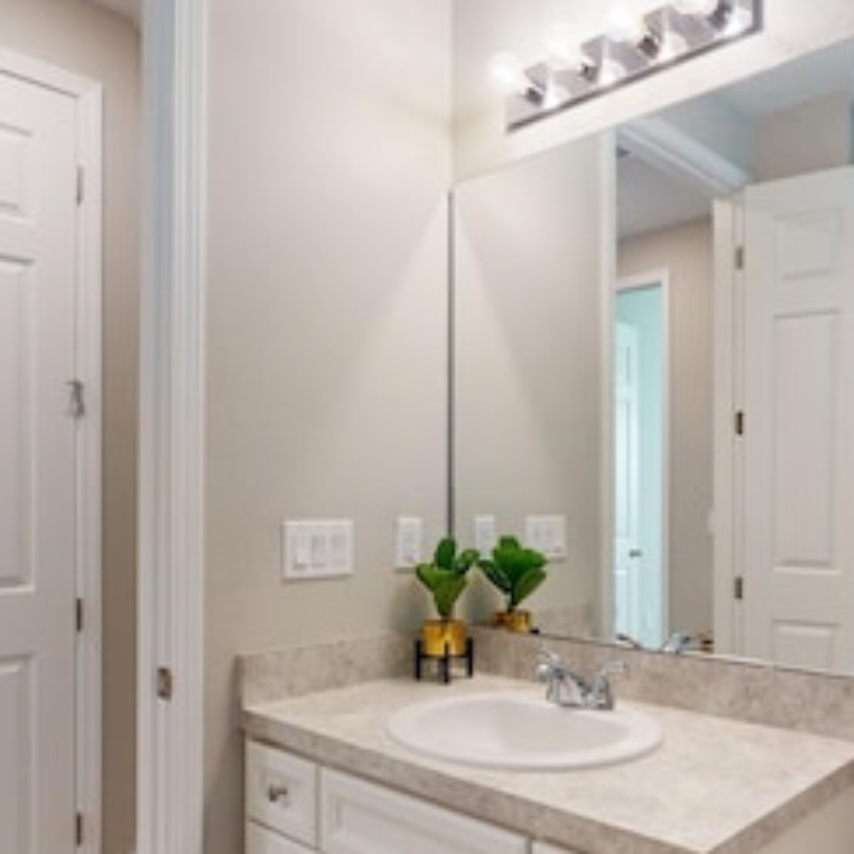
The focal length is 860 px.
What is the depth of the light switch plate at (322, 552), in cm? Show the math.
Endpoints: (282, 549), (354, 549)
Physical size ≈ 14.6 cm
Size in pixels = 354 - 282 = 72 px
Depth = focal length · physical size / size in pixels = 860 · 14.6 / 72 = 174.4 cm
